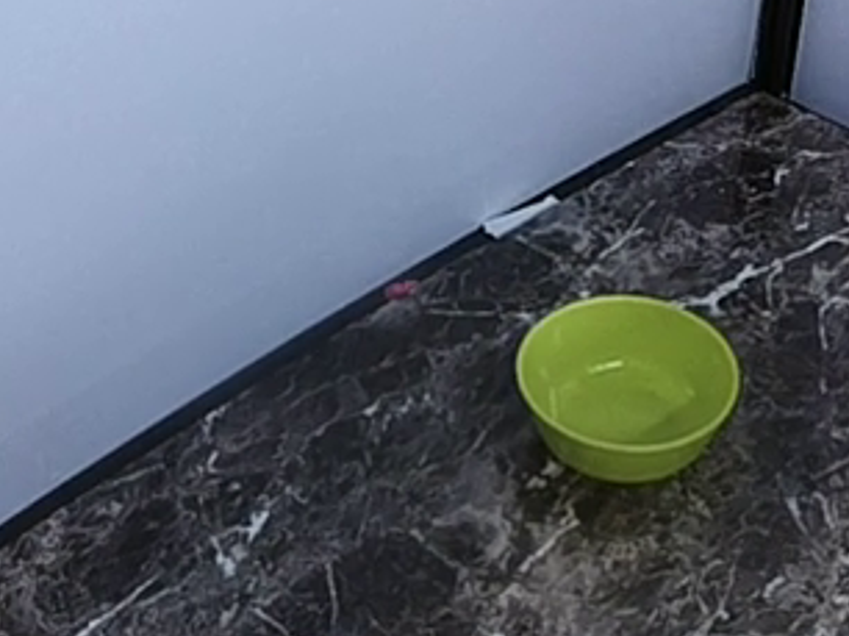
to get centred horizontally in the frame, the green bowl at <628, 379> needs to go left.
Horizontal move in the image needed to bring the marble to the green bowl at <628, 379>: right.
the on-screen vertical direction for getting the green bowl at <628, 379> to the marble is down
